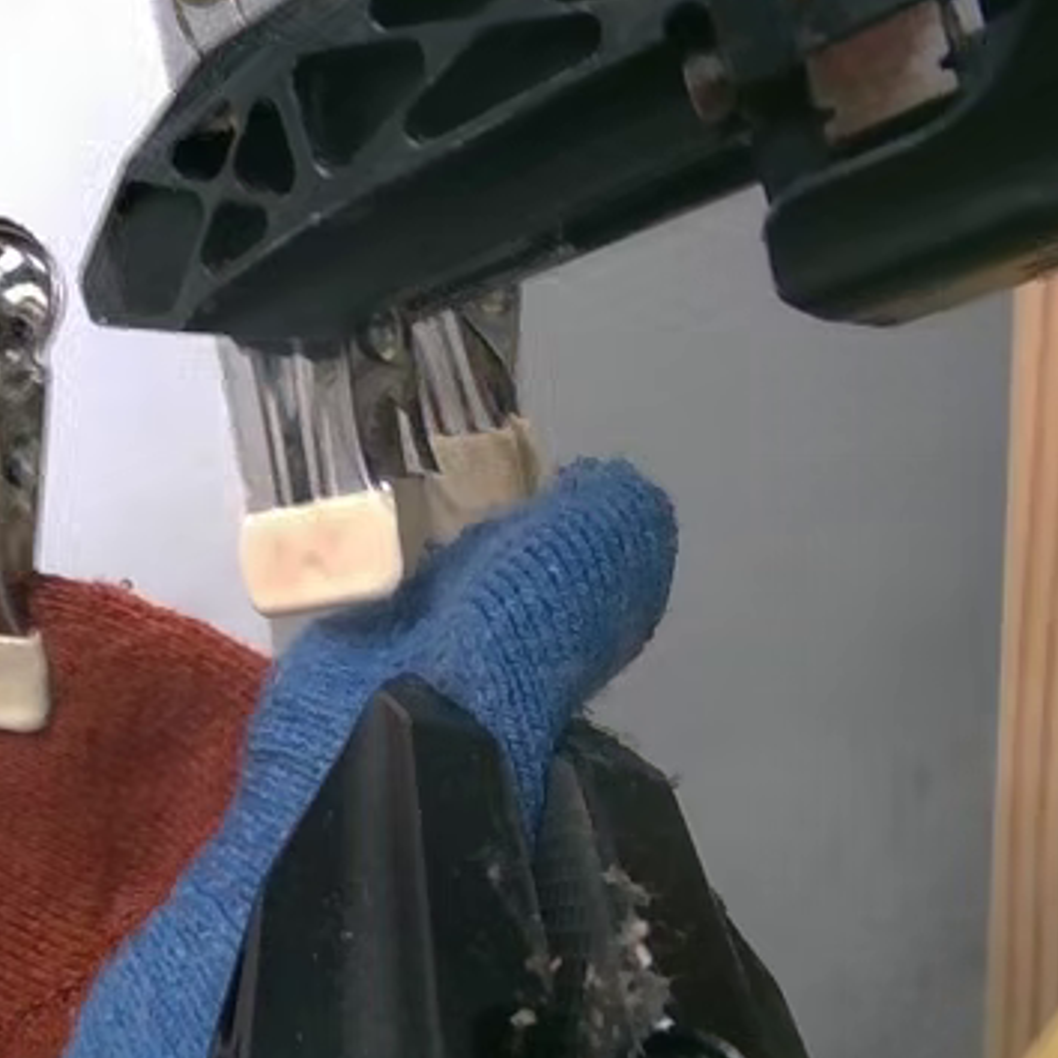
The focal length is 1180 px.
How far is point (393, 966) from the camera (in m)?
0.062
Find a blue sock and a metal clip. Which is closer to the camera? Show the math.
Blue sock: pixel (524, 620), depth ≈ 9.4 cm
Metal clip: pixel (384, 443), depth ≈ 12.1 cm
Depths: 9.4 < 12.1
Answer: blue sock
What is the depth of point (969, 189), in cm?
7.2
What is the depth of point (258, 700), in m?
0.117
